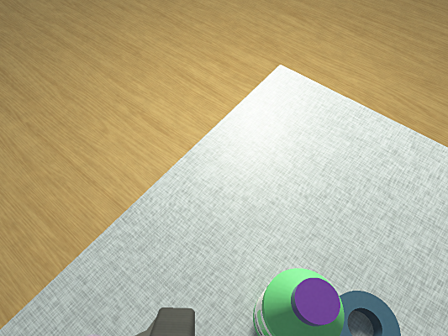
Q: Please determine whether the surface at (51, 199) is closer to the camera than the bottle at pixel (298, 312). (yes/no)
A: No
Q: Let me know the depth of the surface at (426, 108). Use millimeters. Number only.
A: 1435
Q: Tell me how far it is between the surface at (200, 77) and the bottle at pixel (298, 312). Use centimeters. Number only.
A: 144.5
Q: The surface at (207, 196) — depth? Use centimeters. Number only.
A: 38.3
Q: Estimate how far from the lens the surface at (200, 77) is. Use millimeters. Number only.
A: 1529
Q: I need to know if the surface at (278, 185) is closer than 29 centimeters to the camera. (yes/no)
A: No
